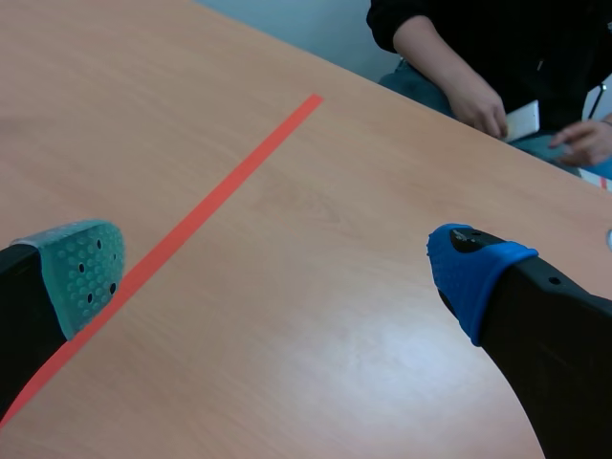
Input: What's farther from the viewpoint: the spot at [515, 318] or the spot at [18, 400]?
Output: spot at [18, 400]
Input: Does the camera see the spot at [109, 38] at a greater distance than the spot at [3, 177]? Reply YES or NO.
Output: YES
Input: i need the depth for the spot at [597, 429]
(Unit: meters) Number only.
Output: 0.063
Input: depth from camera for the spot at [143, 54]
(Unit: meters) Number only.
Output: 0.547
Input: Where along the depth axis is the spot at [358, 250], counting from the camera (meters)? Number only.
Output: 0.409
